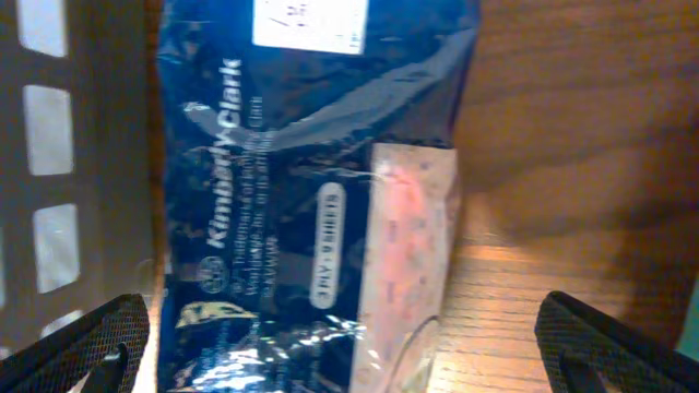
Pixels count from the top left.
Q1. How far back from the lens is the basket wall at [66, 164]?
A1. 112 millimetres

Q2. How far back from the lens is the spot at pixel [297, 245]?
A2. 73 millimetres

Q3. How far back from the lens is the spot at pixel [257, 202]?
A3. 74 millimetres

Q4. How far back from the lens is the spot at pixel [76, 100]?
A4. 115 millimetres

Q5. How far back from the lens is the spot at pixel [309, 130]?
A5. 72 millimetres

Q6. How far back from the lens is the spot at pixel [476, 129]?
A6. 127 millimetres

